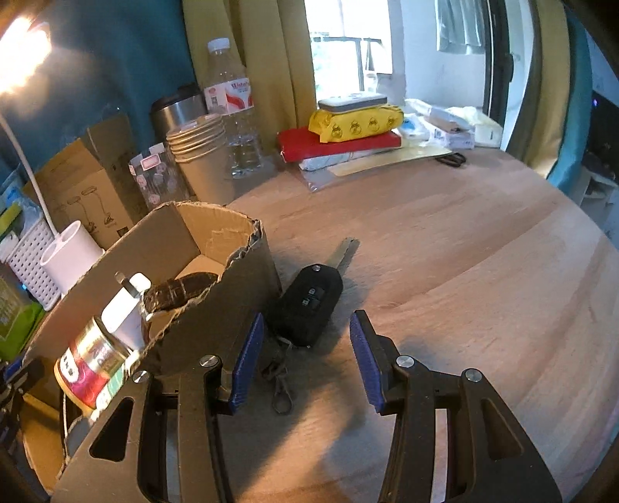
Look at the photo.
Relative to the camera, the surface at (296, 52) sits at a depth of 0.274 meters.
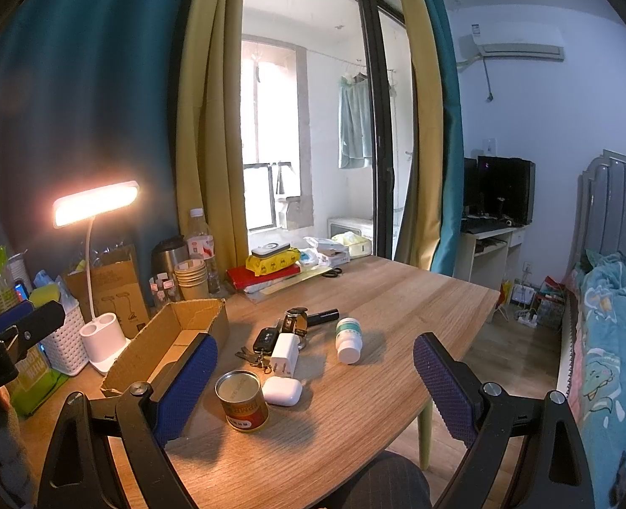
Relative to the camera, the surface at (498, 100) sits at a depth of 1.409 meters.
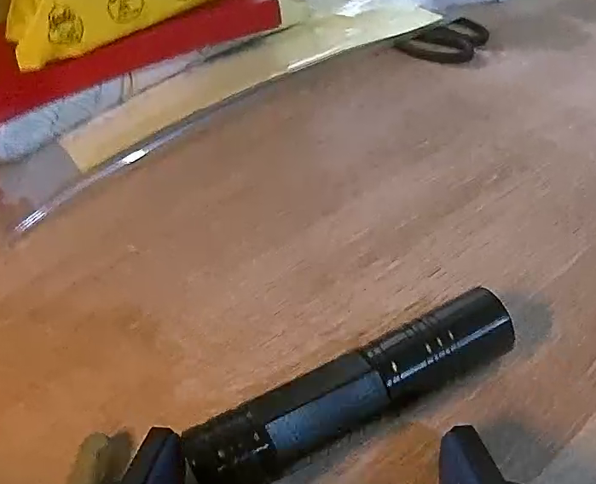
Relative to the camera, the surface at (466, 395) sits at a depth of 0.131 meters.
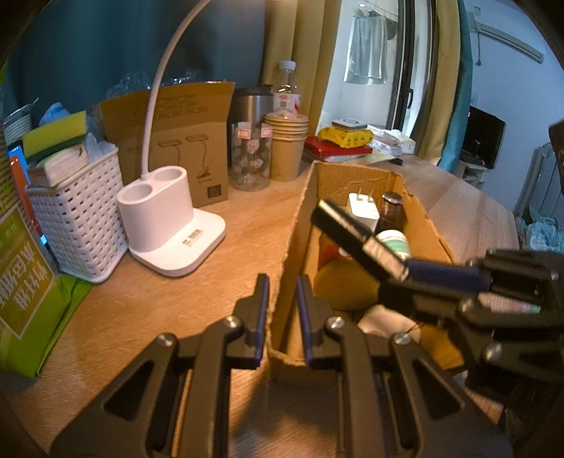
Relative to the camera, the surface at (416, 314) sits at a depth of 0.076 meters.
